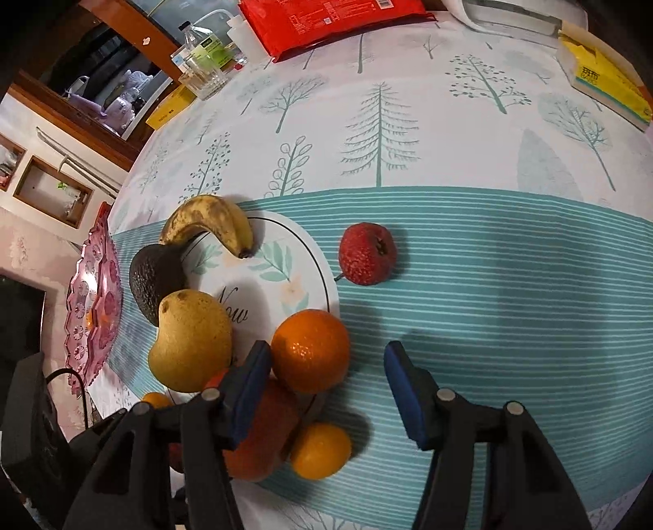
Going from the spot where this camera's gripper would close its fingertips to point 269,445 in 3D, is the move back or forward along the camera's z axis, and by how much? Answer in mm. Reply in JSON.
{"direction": "back", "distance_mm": 34}

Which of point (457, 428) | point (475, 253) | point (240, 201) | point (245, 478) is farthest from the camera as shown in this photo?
point (240, 201)

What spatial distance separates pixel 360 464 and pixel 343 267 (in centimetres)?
11.7

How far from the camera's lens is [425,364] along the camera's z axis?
0.123 meters

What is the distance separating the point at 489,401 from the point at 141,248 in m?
0.420

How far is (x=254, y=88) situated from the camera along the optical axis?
30.1cm

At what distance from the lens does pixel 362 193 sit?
0.167 metres

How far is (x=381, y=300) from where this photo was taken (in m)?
0.142

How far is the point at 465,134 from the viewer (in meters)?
0.147

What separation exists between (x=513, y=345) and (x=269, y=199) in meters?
0.207

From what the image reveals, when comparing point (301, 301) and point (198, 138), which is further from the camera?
point (198, 138)

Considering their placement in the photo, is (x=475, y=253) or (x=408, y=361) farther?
(x=475, y=253)

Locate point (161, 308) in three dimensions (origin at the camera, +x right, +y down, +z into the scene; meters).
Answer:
(-0.107, 0.017, 0.134)

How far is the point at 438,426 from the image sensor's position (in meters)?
0.059

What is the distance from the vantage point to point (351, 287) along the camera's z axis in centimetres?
15.2

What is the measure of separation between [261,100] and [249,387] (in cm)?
35.2

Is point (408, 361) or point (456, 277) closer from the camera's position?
point (408, 361)

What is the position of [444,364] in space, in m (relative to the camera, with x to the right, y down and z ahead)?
(0.063, 0.045, 0.119)

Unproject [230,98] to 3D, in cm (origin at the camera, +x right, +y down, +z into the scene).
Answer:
(-16.7, -31.5, 32.3)

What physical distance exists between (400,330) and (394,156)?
12.5cm

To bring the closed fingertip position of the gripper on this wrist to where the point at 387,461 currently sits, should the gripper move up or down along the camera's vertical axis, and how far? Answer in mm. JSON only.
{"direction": "down", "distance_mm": 68}

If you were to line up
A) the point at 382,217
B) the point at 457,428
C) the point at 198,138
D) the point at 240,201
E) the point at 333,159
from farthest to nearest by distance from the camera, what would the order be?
the point at 198,138, the point at 240,201, the point at 333,159, the point at 382,217, the point at 457,428

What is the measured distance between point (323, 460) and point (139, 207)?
0.469m

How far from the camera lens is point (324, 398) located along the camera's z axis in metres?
0.139

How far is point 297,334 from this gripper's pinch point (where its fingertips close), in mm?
27

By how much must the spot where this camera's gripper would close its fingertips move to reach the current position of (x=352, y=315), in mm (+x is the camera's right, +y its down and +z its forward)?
(13, -16, 17)

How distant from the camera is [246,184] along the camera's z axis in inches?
8.64
